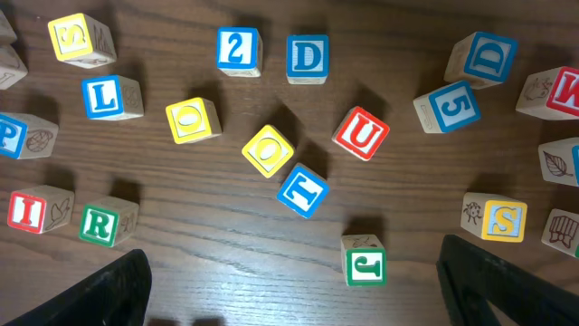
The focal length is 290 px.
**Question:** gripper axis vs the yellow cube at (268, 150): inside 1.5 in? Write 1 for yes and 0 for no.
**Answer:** 1

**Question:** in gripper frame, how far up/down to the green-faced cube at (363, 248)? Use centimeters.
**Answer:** down: 8.1 cm

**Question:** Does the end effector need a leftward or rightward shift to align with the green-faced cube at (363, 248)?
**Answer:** right

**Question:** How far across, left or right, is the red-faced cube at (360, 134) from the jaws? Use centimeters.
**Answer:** right: 5.3 cm

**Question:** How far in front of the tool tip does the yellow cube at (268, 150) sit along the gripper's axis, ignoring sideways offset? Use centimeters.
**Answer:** 13.1 cm

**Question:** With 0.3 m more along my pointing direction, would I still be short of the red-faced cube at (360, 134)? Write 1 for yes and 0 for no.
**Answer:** 0

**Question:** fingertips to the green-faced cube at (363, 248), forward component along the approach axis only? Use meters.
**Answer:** 0.103 m

